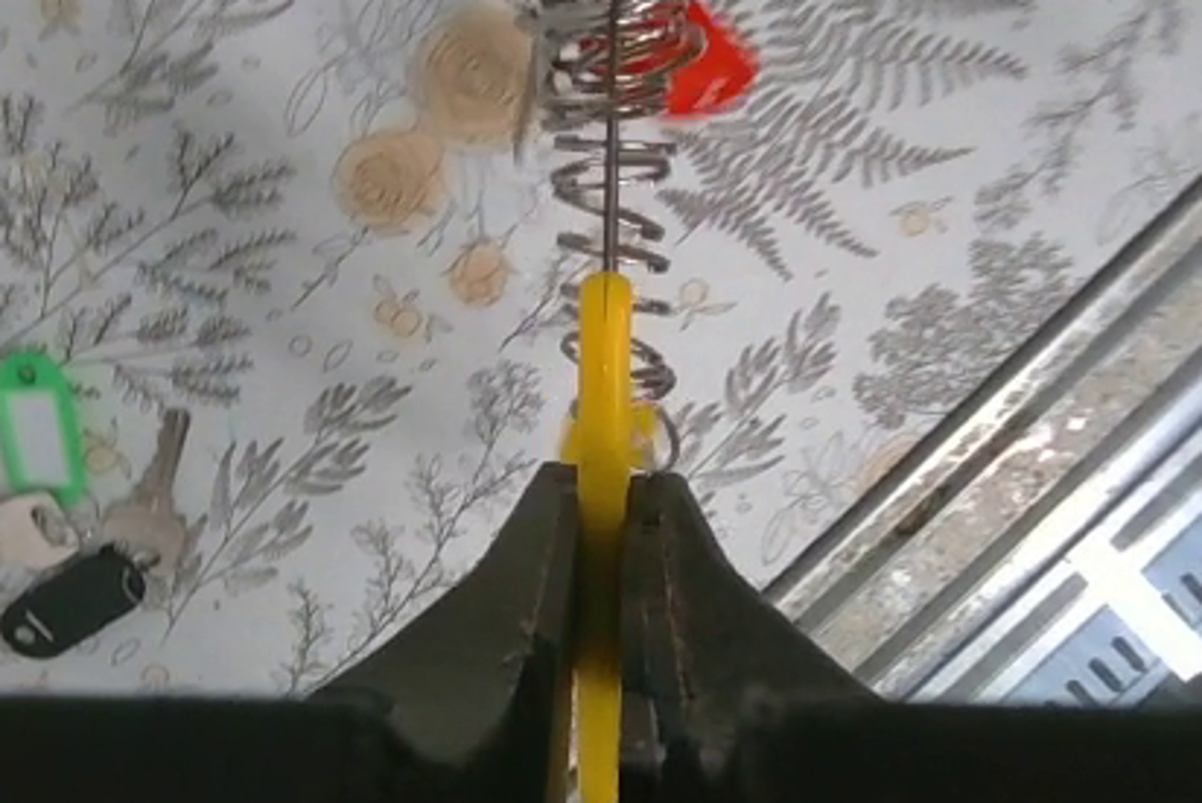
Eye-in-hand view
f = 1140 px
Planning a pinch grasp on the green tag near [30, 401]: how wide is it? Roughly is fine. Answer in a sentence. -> For the green tag near [30, 401], the width is 1 inch.
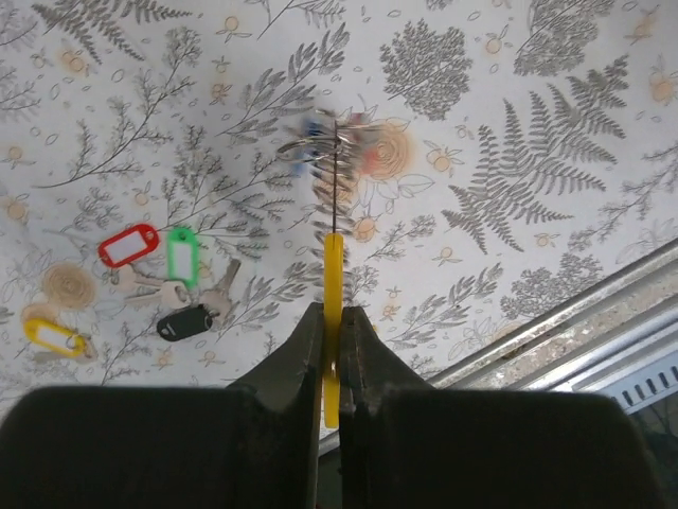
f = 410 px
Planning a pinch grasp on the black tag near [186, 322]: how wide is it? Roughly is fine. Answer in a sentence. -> For the black tag near [186, 322], the width is 1 inch.
